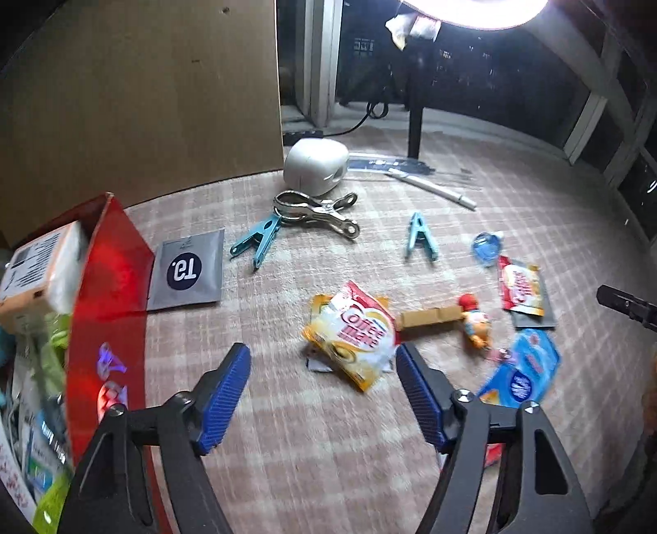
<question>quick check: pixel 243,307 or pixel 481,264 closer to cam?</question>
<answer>I'd say pixel 243,307.</answer>
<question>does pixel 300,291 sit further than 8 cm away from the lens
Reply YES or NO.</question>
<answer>YES</answer>
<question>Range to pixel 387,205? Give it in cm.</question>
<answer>I'd say 25.8 cm.</answer>
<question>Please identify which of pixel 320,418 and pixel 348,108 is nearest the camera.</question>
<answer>Pixel 320,418 is closer to the camera.</answer>
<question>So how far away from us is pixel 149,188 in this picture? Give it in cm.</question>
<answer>The camera is 24.3 cm from pixel 149,188.</answer>
